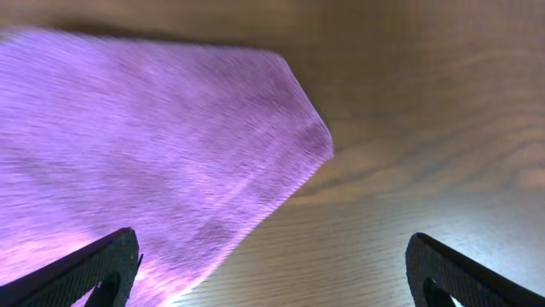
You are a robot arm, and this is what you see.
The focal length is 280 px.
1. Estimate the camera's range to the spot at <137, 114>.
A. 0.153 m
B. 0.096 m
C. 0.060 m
A.
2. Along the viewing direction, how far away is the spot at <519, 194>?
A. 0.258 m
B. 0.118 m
A.
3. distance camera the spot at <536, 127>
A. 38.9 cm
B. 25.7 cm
B.
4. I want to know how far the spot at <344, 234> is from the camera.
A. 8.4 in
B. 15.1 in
A.
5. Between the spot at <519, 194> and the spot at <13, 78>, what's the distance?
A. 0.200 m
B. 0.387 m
B.
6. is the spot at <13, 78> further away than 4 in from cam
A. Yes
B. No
A.
